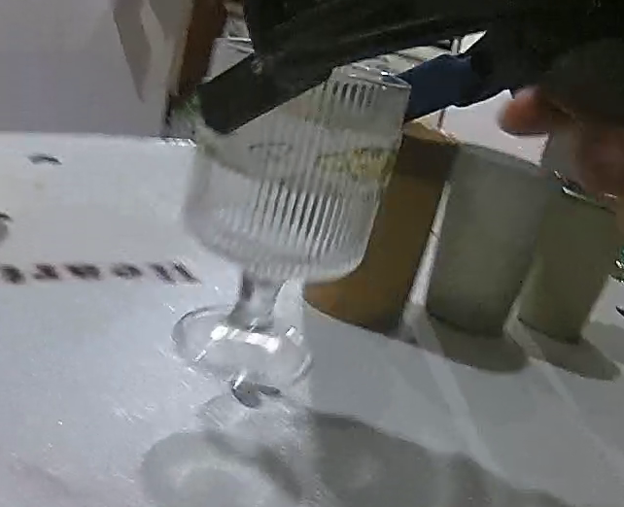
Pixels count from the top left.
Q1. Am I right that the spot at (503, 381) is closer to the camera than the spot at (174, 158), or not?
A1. Yes

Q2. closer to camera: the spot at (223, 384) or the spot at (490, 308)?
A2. spot at (223, 384)

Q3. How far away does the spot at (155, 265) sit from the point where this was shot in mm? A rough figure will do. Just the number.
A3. 429

